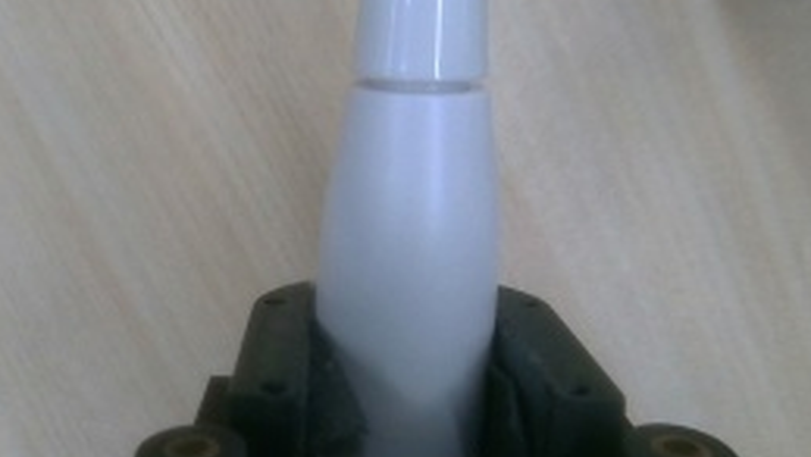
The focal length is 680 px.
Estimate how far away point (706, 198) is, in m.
0.14
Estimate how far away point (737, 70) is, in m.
0.14
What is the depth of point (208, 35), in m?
0.14
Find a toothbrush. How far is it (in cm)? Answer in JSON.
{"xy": [408, 261], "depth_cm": 8.0}
